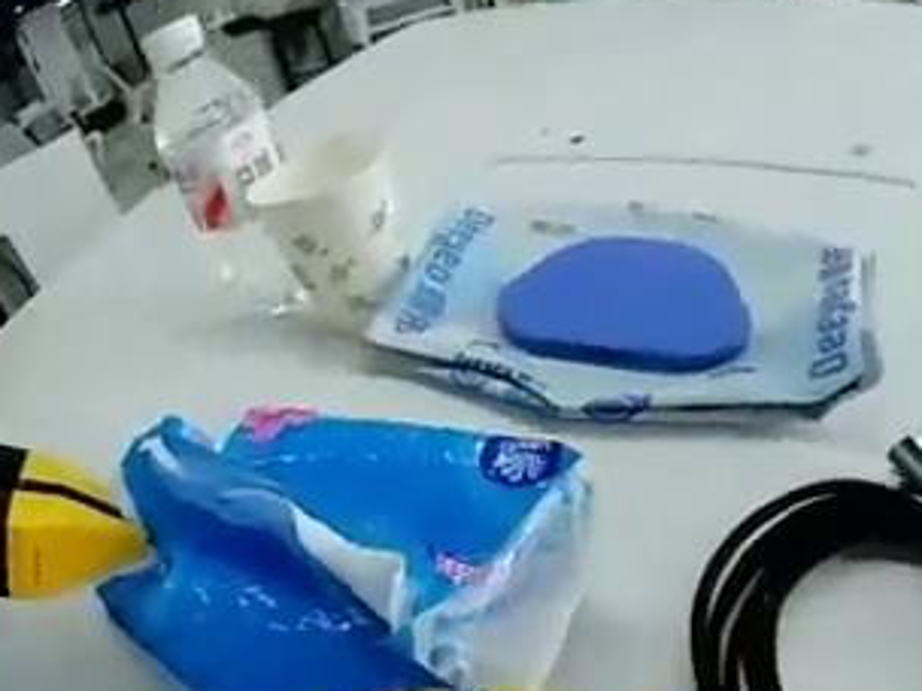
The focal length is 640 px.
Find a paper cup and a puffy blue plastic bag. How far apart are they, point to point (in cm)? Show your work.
Paper cup: pixel (323, 204), depth ~ 27.7 cm
Puffy blue plastic bag: pixel (335, 562), depth ~ 14.2 cm
Offset across the image ~ 13.1 cm
Depth offset = 27.7 - 14.2 = 13.5 cm
Total distance = sqrt(offset across the image**2 + depth offset**2) = sqrt(13.1**2 + 13.5**2) = 18.8 cm
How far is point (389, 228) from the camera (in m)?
0.302
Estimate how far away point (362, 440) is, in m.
0.178
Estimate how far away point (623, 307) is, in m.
0.267
